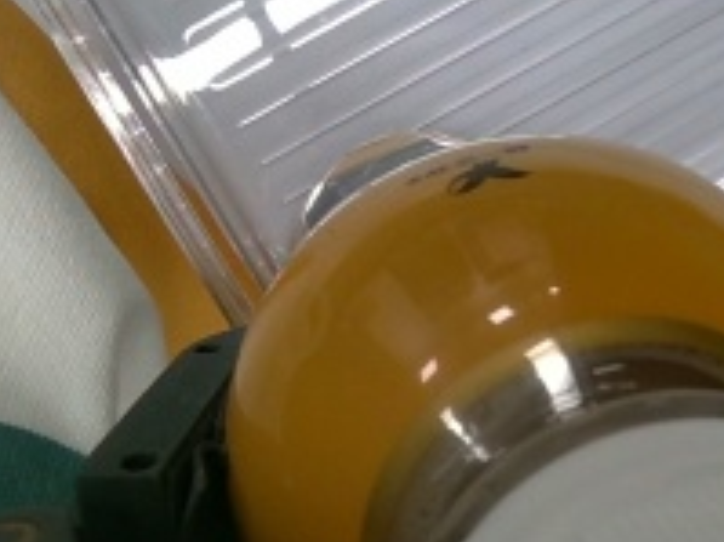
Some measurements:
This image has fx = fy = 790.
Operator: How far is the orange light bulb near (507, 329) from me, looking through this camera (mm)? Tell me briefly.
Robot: The orange light bulb near (507, 329) sits about 66 millimetres away.
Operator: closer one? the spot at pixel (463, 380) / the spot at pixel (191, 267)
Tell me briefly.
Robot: Looks like the spot at pixel (463, 380).
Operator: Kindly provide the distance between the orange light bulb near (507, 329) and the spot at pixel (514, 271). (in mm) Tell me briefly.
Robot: Best guess: 5 millimetres.
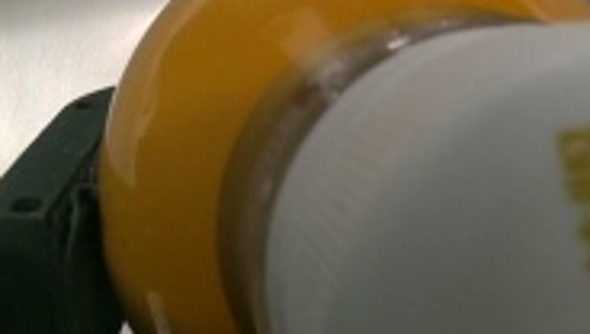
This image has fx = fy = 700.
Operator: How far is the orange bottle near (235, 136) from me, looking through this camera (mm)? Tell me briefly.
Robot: The orange bottle near (235, 136) sits about 82 millimetres away.
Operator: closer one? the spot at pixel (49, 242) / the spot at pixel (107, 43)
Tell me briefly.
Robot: Looks like the spot at pixel (49, 242).
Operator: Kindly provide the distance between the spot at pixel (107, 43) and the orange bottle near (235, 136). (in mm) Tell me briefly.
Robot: Best guess: 113 millimetres.
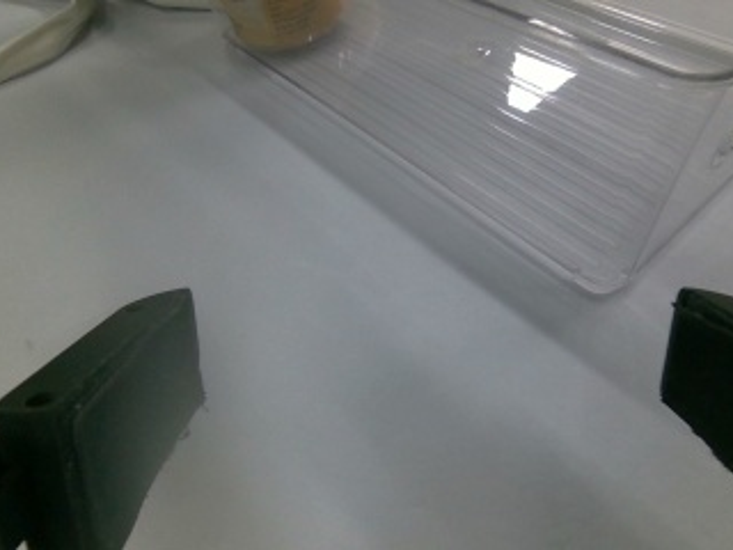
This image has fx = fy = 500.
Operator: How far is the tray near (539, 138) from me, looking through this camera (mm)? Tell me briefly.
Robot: The tray near (539, 138) sits about 200 millimetres away.
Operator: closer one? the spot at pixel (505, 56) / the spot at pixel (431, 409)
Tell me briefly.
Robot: Looks like the spot at pixel (431, 409).
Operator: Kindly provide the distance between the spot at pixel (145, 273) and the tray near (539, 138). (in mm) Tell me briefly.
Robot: Best guess: 162 millimetres.
